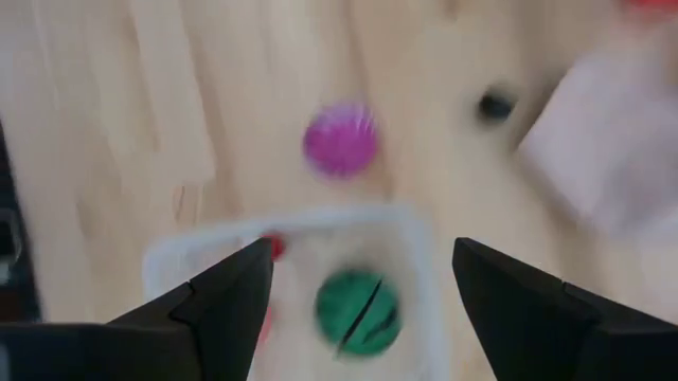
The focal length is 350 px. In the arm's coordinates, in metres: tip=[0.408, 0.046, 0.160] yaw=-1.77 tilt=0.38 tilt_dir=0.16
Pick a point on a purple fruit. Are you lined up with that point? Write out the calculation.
Purple fruit: pixel (339, 140)
Spot straight below the gripper: (378, 215)
Offset right in the picture ≈ -0.025 m
Offset up in the picture ≈ 0.053 m
Picture right, in the arm's axes = (cos(yaw), sin(yaw)) = (cos(-1.77), sin(-1.77)) = (-0.198, -0.980)
Picture up, in the arm's axes = (-sin(yaw), cos(yaw)) = (0.980, -0.198)
Move = offset right × picture right + offset up × picture up = -0.025 × (-0.198, -0.980) + 0.053 × (0.980, -0.198) = (0.057, 0.014) m
Goal = tip + move = (0.408, 0.046) + (0.057, 0.014) = (0.465, 0.060) m
Distance to move = √(0.057² + 0.014²) = 0.059 m
Lined up (within 0.02 m)? 0.059 ≥ 0.02, so no
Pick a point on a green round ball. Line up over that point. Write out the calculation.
Green round ball: pixel (359, 310)
Spot straight below the gripper: (378, 215)
Offset right in the picture ≈ -0.010 m
Offset up in the picture ≈ -0.056 m
Picture right, in the arm's axes = (cos(yaw), sin(yaw)) = (cos(-1.77), sin(-1.77)) = (-0.198, -0.980)
Picture up, in the arm's axes = (-sin(yaw), cos(yaw)) = (0.980, -0.198)
Move = offset right × picture right + offset up × picture up = -0.010 × (-0.198, -0.980) + (-0.056) × (0.980, -0.198) = (-0.053, 0.021) m
Goal = tip + move = (0.408, 0.046) + (-0.053, 0.021) = (0.355, 0.067) m
Distance to move = √((-0.053)² + 0.021²) = 0.057 m
Lined up to begin with (within 0.02 m)? 0.057 ≥ 0.02, so no
